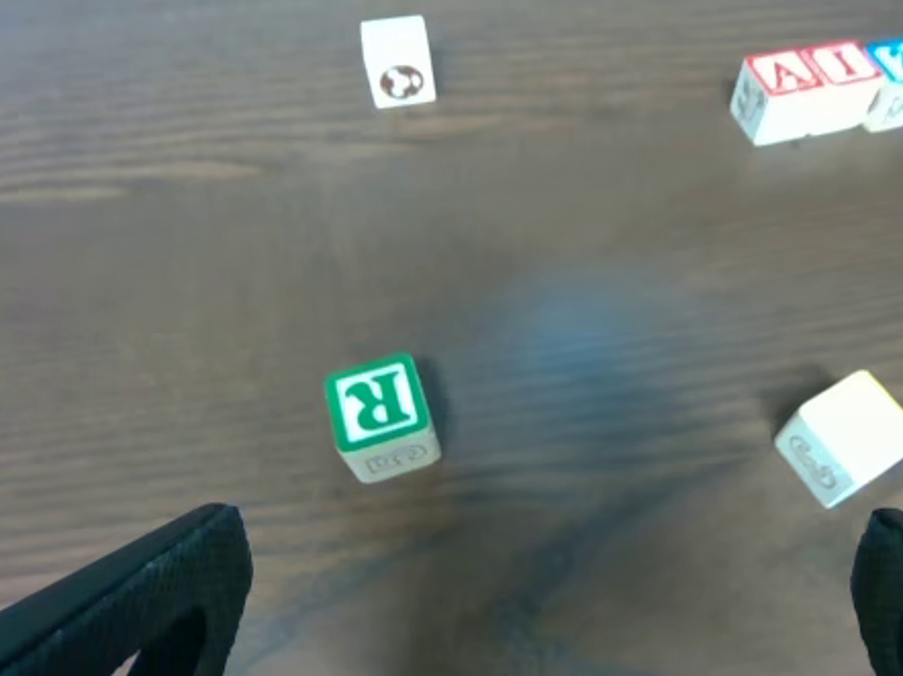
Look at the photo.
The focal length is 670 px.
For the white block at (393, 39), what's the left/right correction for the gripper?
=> 7.4 centimetres left
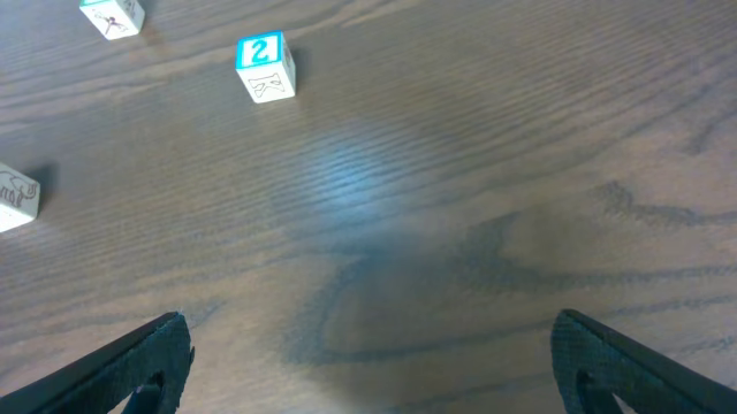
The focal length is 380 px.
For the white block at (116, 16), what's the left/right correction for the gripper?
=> 20.0 centimetres left
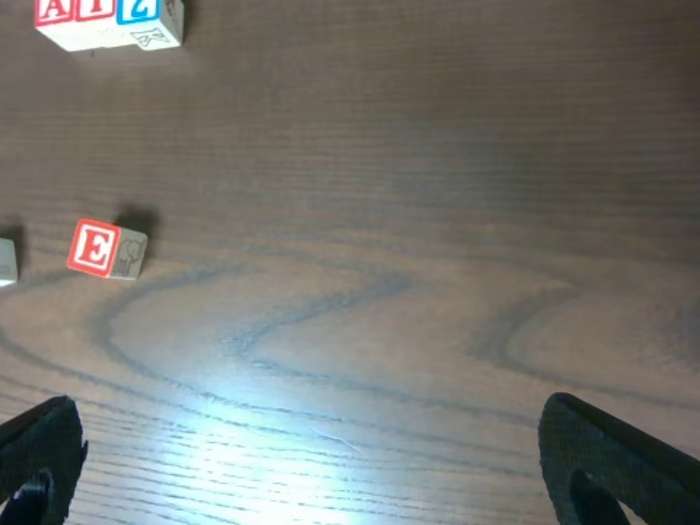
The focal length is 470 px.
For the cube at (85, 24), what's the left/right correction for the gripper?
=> 13.7 centimetres left
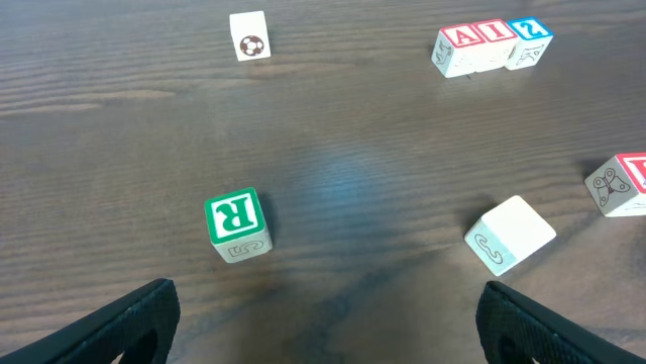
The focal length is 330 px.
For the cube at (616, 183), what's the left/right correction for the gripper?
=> 18.4 centimetres right
